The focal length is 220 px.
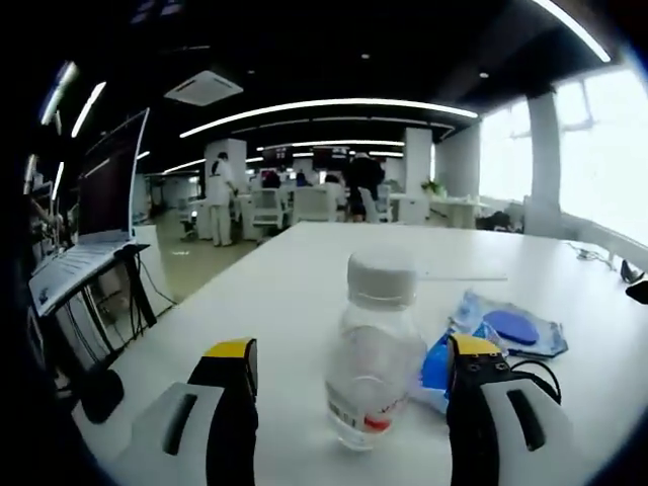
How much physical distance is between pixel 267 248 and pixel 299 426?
590 millimetres

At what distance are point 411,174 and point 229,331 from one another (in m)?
5.735

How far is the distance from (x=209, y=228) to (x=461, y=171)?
562.1 centimetres

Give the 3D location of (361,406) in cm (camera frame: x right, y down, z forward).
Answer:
(0.9, 8.4, 9.2)

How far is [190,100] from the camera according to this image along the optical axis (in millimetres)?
1977

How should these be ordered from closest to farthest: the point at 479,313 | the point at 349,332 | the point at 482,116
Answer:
the point at 349,332
the point at 479,313
the point at 482,116

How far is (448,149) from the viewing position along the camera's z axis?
16.956 feet

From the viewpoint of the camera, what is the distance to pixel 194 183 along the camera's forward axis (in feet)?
14.138

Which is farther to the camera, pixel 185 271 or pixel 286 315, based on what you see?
pixel 185 271

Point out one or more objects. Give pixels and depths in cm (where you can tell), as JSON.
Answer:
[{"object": "white table", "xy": [304, 273], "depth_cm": 49.5}, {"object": "clear plastic bottle", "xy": [370, 354]}, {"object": "stand", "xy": [71, 268]}]

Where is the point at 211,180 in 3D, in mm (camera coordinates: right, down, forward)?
(-2088, -1055, 2750)

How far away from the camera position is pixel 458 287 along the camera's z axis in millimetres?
422

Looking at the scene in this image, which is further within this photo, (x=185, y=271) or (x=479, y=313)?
(x=185, y=271)

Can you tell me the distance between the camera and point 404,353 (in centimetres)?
9.0

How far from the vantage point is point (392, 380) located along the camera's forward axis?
0.088 metres

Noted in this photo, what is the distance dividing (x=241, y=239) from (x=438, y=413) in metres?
3.759

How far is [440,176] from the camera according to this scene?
5695mm

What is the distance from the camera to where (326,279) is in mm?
465
